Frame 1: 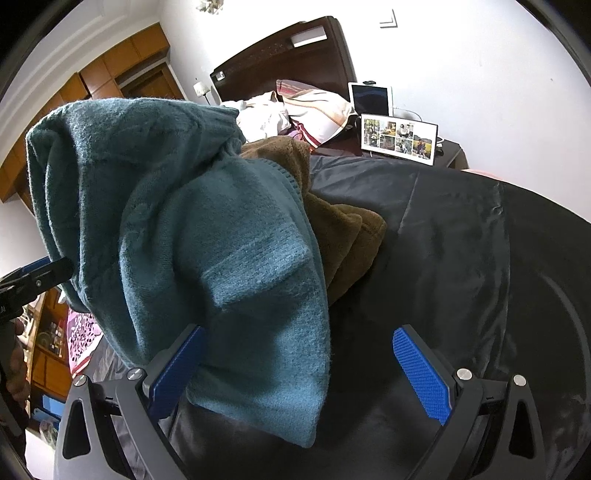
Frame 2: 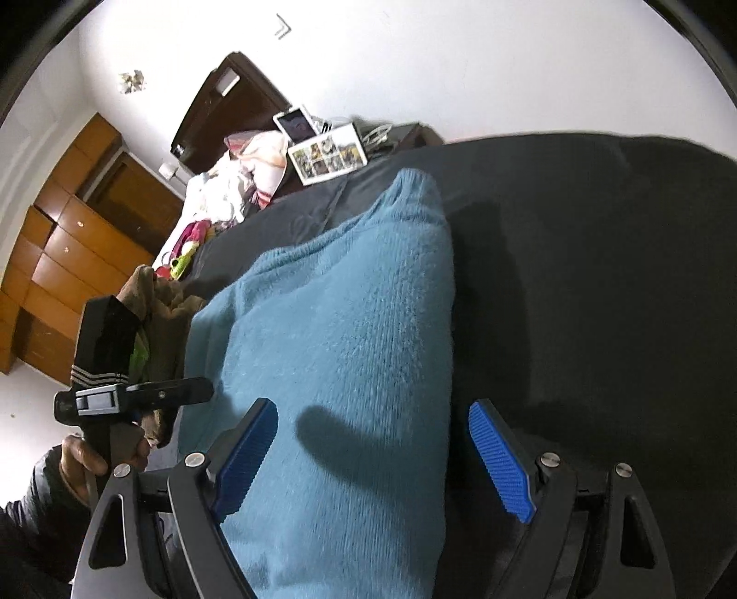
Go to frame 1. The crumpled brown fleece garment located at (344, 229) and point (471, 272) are 15.2 cm apart.
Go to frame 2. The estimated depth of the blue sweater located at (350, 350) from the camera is 11.8 cm.
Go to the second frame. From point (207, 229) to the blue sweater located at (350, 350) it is 128.7 cm.
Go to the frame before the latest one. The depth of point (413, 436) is 13.0 cm.
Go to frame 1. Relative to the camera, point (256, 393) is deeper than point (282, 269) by 2.6 cm.
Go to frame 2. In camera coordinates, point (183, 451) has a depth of 17.9 cm.
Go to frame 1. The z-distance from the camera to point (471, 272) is 19.8 cm.
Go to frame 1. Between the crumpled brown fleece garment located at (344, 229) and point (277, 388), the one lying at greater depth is the crumpled brown fleece garment located at (344, 229).
